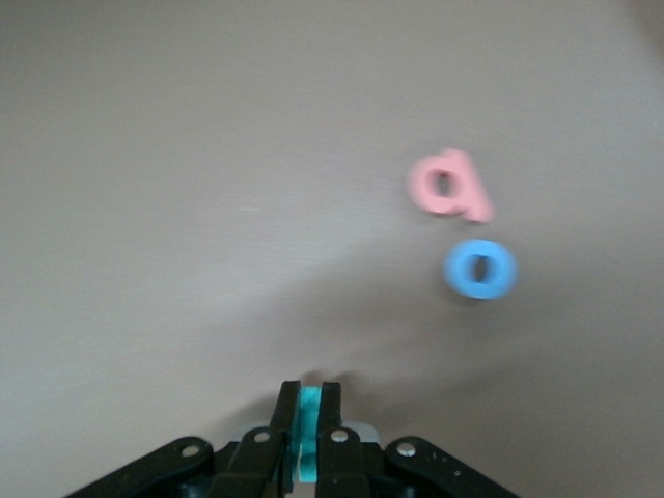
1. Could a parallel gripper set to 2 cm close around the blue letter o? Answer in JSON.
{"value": false}
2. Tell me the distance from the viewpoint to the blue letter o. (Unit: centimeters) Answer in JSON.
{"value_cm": 16.6}
